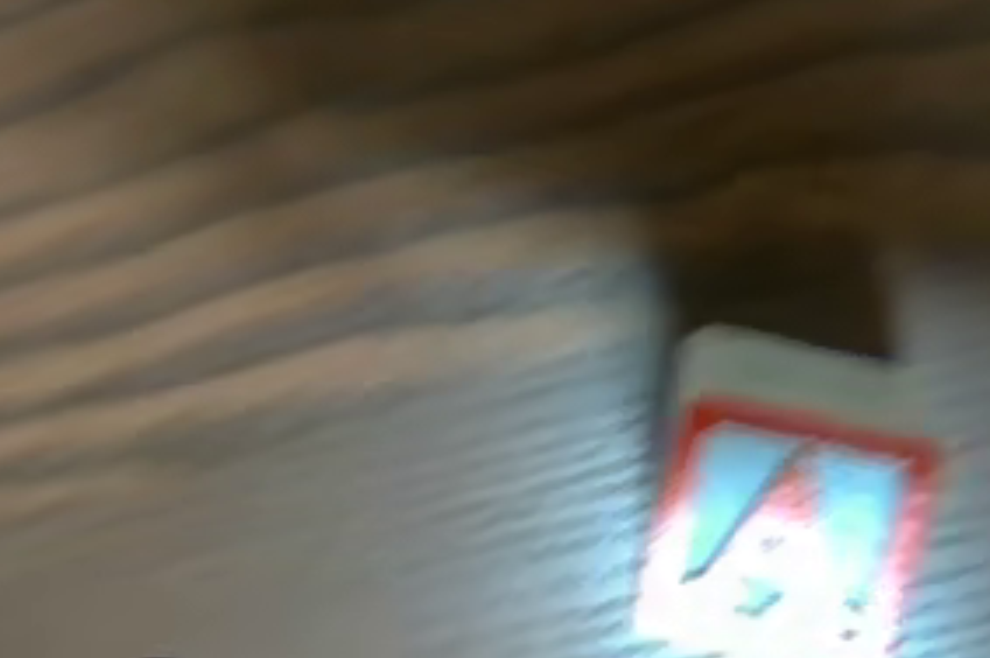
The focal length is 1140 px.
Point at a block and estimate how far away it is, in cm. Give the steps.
Position in the image: (795, 540)
Opposite edges: (665, 479), (928, 537)
Size in pixels = √((928 - 665)² + (537 - 479)²) = 269 px
Actual size ≈ 3.0 cm
Distance = focal length · actual size / size in pixels = 1140 · 3.0 / 269 = 12.7 cm
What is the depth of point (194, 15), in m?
0.150
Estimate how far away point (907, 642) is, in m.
0.163
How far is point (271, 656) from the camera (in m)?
0.170
